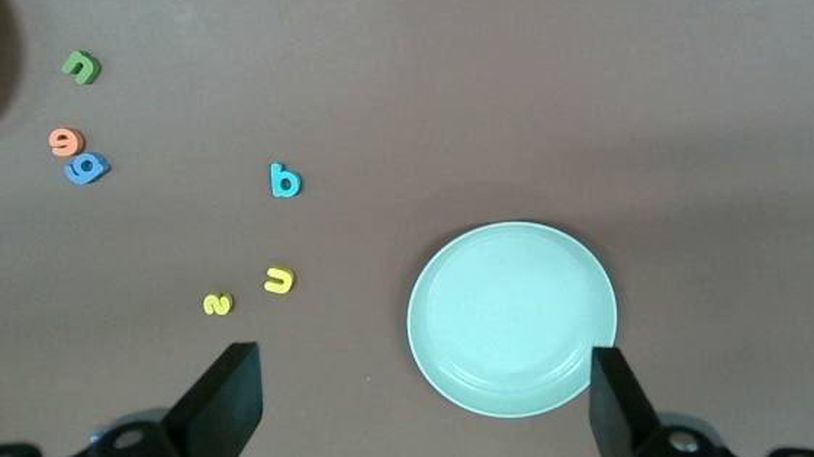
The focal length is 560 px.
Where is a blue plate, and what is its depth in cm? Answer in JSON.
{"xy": [514, 301], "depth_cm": 54.9}
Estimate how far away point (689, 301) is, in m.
0.557
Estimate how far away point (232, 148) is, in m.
0.520
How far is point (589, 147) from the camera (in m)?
0.528
